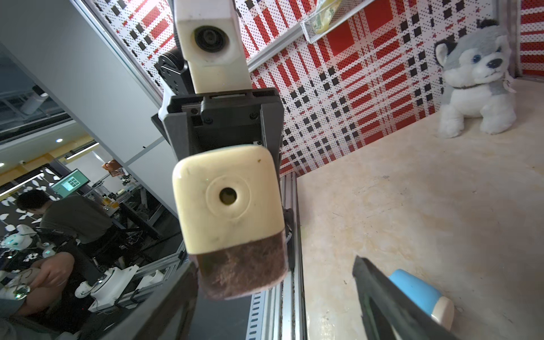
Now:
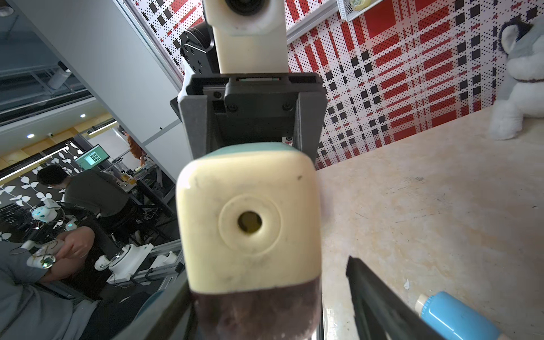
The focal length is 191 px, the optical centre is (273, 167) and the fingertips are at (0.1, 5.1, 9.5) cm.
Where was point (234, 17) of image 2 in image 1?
[204, 54]
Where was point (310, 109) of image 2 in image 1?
[271, 116]
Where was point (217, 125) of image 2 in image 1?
[196, 136]
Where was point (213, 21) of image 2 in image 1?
[188, 57]
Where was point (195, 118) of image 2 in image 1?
[178, 131]
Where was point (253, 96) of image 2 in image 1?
[224, 110]
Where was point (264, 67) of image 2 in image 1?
[231, 86]
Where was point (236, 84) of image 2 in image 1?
[210, 101]
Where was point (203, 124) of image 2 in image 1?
[185, 135]
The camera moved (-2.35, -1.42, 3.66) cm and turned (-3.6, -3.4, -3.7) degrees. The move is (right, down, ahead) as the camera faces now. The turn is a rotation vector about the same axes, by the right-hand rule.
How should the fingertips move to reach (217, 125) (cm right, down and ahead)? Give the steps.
In image 1: (196, 136)
Lens distortion: small
Corrected for the turn = (196, 136) rotated by (3.6, 3.4, 3.7) degrees = (210, 120)
Parallax in x = 210 - 217 = -7 px, too small to triangulate
Depth ≈ 14.3 cm
Right of the camera ≈ -4.3 cm
Down from the camera ≈ -2.9 cm
From the fingertips = (right, down, depth) - fingertips = (-4.3, -2.9, 14.3) - (0.1, 5.1, 9.5) = (-4.4, -8.0, 4.8) cm
Between the fingers? no
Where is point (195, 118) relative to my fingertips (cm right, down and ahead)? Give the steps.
In image 1: (178, 131)
Lens distortion: small
Corrected for the turn = (178, 131) rotated by (3.6, 3.4, 3.7) degrees = (193, 114)
Parallax in y = 114 - 118 = -4 px, too small to triangulate
Depth ≈ 12.6 cm
Right of the camera ≈ -5.2 cm
Down from the camera ≈ -3.0 cm
From the fingertips = (right, down, depth) - fingertips = (-5.2, -3.0, 12.6) - (0.1, 5.1, 9.5) = (-5.3, -8.1, 3.1) cm
Between the fingers? no
